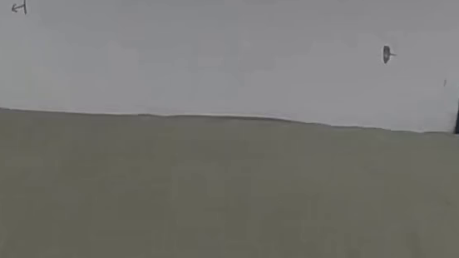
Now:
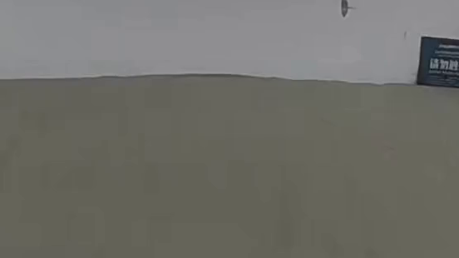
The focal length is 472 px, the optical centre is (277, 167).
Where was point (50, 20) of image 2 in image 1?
[86, 53]
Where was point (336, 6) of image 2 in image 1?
[376, 52]
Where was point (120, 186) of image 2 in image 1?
[176, 235]
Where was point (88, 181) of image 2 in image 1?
[140, 228]
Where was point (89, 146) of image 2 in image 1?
[136, 190]
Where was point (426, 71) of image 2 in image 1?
out of view
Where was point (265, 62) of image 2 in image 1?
[304, 106]
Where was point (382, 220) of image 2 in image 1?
out of view
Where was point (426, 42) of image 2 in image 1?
out of view
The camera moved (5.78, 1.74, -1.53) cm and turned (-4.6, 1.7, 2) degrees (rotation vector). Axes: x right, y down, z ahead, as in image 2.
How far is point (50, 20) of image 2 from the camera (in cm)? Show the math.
Match in image 1: (86, 53)
Lens distortion: too large to triangulate
Depth ≈ 112.0 cm
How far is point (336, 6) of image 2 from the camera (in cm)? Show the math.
Match in image 1: (376, 52)
Lens distortion: too large to triangulate
Depth ≈ 117.0 cm
